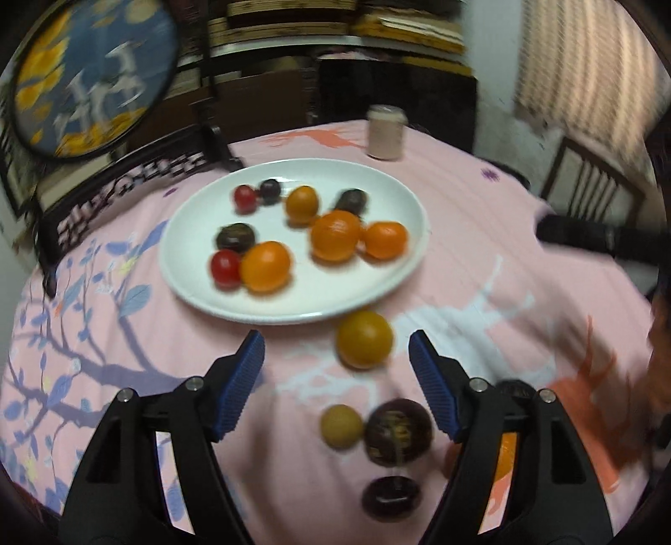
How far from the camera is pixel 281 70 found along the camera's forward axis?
0.854m

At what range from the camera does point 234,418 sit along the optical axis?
73 millimetres

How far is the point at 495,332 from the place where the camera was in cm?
17.3

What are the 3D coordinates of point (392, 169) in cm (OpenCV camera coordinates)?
(8.9, -15.0, 37.6)

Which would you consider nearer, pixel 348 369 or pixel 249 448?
pixel 249 448

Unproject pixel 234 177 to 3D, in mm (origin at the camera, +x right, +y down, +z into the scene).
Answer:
(-129, -114, 298)

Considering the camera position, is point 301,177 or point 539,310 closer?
point 539,310

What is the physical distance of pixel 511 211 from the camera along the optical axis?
0.942ft

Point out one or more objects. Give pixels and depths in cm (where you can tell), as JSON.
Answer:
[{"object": "loose yellow-orange fruit", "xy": [364, 338], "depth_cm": 14.6}, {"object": "dark fruit", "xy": [397, 432], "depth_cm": 11.2}, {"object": "white plate", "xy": [378, 176], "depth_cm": 29.2}, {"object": "small yellow fruit", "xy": [342, 426], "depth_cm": 11.7}, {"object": "wooden chair", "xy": [587, 189]}]

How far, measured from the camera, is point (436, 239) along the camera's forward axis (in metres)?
0.254

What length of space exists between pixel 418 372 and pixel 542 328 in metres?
0.160

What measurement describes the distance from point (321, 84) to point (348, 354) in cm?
107.7

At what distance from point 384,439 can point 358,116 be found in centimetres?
118.1

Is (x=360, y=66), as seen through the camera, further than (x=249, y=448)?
Yes

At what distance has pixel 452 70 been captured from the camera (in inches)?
39.25

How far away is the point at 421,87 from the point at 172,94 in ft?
3.777

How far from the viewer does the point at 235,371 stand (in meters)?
0.084

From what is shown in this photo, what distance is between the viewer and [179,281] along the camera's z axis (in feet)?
0.569
